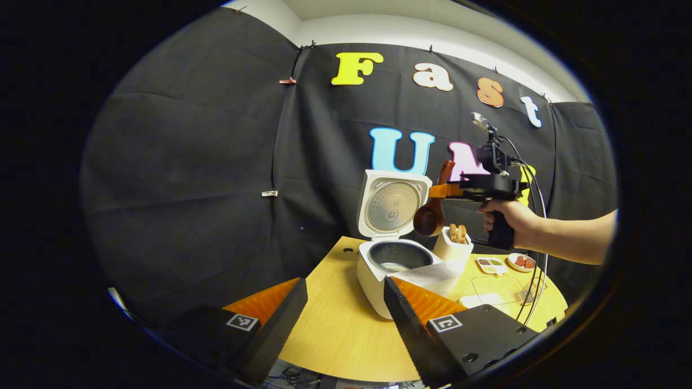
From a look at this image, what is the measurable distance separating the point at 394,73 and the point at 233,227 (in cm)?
123.4

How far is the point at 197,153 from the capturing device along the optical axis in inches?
18.72

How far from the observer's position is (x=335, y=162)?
90.6 centimetres

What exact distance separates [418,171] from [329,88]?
0.712 meters

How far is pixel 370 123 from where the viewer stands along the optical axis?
0.859 meters

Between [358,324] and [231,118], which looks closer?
[358,324]

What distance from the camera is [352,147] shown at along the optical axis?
2.938 ft

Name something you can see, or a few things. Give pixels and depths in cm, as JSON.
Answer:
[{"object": "open pot", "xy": [398, 255], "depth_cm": 59.3}]

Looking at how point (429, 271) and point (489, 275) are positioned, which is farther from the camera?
point (489, 275)

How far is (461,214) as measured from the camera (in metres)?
0.820

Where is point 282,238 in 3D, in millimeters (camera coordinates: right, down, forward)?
(-382, 297, 1005)

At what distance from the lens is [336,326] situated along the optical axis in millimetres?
338

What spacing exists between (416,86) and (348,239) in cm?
104.4

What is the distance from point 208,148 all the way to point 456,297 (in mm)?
1072

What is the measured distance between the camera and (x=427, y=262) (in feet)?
1.574

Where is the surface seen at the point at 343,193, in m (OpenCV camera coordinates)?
(-0.015, -0.007, 0.934)

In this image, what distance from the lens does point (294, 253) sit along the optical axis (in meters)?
1.022

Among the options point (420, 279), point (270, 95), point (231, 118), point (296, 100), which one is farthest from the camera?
point (296, 100)
